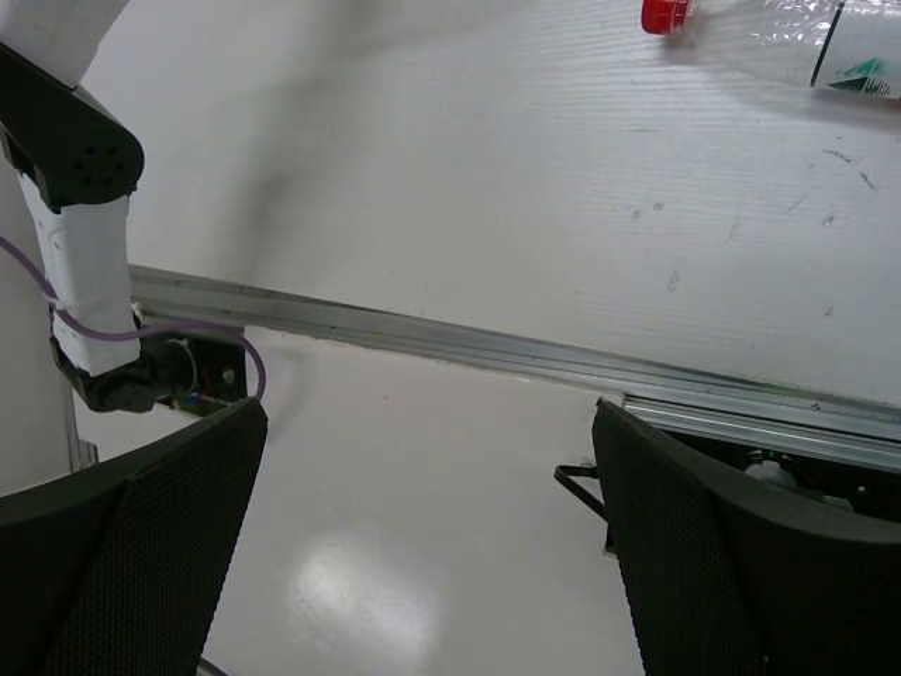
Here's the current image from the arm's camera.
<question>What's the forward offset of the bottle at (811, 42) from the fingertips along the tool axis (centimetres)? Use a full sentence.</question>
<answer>Depth-wise, along the approach, the bottle at (811, 42) lies in front of the fingers by 20.9 cm.</answer>
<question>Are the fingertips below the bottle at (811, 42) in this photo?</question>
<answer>Yes.</answer>
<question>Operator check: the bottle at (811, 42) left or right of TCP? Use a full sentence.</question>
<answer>The side of the gripper that the bottle at (811, 42) is on is the right.</answer>
